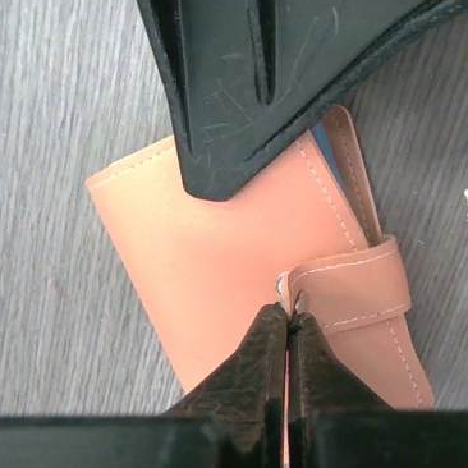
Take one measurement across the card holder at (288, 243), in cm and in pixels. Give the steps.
Real size ~ 7.7 cm
Opposite edges: (153, 326), (392, 237)
Size in pixels = sqrt((392 - 153)**2 + (326 - 237)**2) = 255 px
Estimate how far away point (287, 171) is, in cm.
14.3
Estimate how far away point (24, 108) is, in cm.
17.2
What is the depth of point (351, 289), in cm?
15.3
